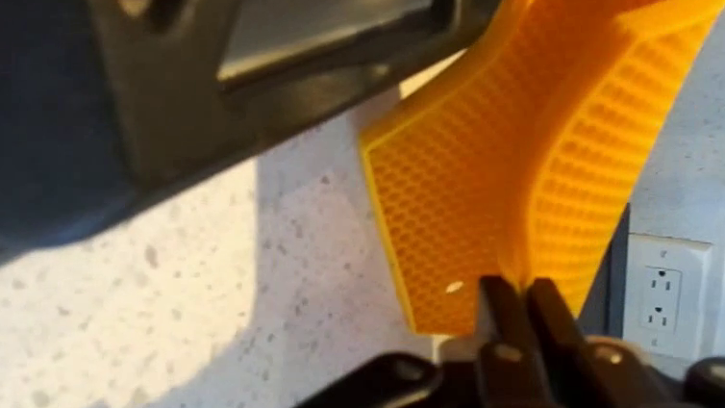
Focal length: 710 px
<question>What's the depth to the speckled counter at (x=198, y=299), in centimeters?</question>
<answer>16.9 centimeters.</answer>
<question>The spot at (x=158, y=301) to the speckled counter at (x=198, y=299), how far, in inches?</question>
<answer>0.5 inches.</answer>
